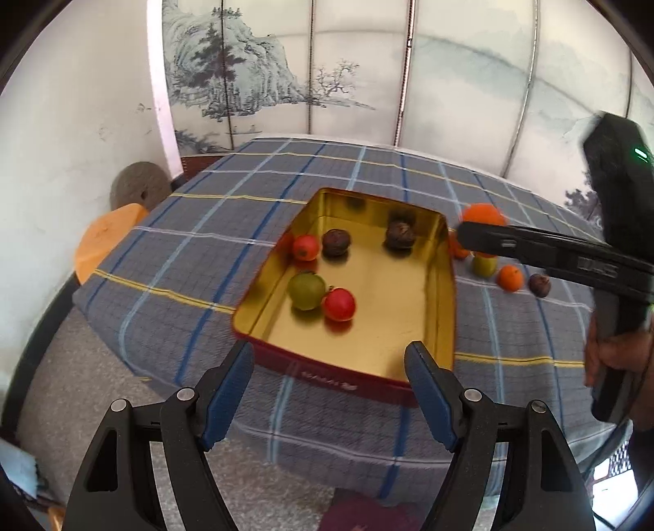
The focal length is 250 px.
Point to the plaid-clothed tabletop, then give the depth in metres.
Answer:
[204, 253], 0.300 metres

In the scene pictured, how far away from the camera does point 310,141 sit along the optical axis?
61.0cm

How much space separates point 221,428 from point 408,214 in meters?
0.31

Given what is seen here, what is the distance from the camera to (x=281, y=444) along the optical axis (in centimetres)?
16.6

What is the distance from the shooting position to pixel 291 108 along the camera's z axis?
106.0cm

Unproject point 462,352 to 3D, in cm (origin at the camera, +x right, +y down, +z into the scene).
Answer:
(13.4, 7.5, 21.7)

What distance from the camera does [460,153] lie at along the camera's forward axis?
835 mm

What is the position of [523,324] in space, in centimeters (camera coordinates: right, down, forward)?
(24.1, 5.9, 23.8)

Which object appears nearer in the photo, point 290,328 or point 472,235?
point 472,235

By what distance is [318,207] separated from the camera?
334 mm

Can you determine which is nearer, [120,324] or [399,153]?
[120,324]

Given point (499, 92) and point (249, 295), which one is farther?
point (499, 92)

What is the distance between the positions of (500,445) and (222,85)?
1.65 meters

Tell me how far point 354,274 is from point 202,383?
225mm

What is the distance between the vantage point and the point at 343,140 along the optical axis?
2.077ft

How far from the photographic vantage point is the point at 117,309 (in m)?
0.23

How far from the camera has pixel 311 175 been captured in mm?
456

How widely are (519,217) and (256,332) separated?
55.2cm
